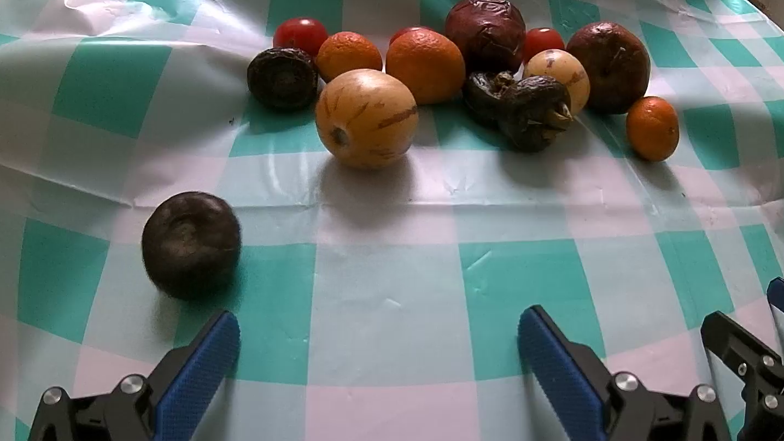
(1) Suppose an object were set at the exact midpoint of the small orange fruit at column 653, row 121 and the yellow fruit at column 367, row 111. Would it show up right of the small orange fruit at column 653, row 121 in the image?
Solution: No.
(2) If this image were projected onto a thin screen and watched from behind the screen, would the yellow fruit at column 367, row 111 appear to the left or right of the small orange fruit at column 653, row 121?
Solution: Right.
